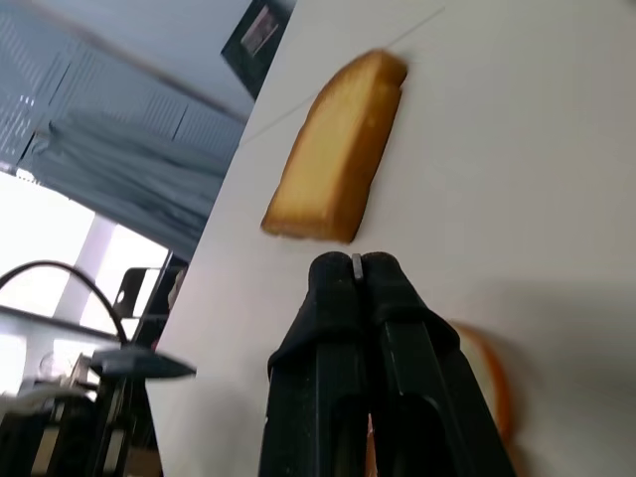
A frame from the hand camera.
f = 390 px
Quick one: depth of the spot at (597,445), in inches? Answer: ~3.9 inches
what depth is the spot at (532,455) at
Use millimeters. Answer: ~109 millimeters
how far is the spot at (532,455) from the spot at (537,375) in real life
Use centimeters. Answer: ~2.2 centimeters
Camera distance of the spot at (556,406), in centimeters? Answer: ~10.9 centimeters
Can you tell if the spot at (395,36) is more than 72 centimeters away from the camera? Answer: no
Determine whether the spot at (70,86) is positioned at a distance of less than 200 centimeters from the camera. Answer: yes
